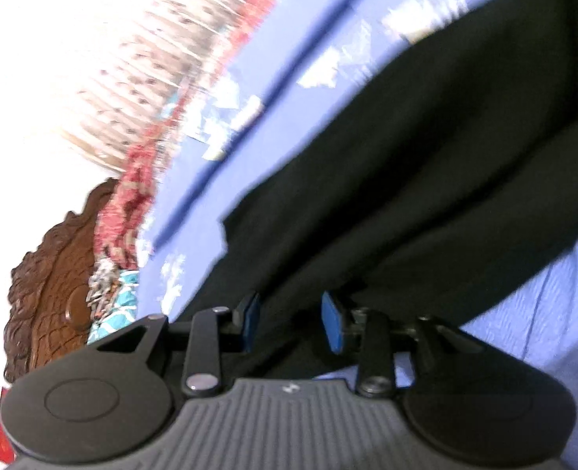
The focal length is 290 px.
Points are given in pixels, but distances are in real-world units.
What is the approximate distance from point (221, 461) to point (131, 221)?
1129mm

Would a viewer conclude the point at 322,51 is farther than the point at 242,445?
Yes

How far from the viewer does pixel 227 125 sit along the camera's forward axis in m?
0.54

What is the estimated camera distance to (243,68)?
495mm

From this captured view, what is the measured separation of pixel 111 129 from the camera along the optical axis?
1.33 meters

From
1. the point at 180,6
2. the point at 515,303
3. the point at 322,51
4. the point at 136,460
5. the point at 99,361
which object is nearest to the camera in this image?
the point at 136,460

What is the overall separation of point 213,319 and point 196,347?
17 mm

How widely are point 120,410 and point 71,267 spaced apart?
52.38 inches

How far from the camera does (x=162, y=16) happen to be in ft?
2.85

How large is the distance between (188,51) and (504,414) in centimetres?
137.7

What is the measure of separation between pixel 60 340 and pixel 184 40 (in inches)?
53.50

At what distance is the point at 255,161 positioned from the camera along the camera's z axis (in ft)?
1.57

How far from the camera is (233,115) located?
0.52 metres

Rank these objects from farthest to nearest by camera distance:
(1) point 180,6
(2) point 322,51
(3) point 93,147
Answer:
(3) point 93,147 > (1) point 180,6 > (2) point 322,51

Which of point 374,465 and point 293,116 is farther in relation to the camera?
point 293,116

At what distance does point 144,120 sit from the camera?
4.338 ft

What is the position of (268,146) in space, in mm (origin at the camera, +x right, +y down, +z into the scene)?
(-33, -141, 454)

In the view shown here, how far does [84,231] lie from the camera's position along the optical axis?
1.08m

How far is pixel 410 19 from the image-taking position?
0.806 feet

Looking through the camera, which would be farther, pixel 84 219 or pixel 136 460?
pixel 84 219

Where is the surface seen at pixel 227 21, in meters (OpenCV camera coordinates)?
(-0.251, -0.849, 0.921)

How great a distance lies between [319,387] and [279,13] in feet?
1.88

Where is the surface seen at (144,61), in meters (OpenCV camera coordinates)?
(-0.661, -0.787, 1.042)
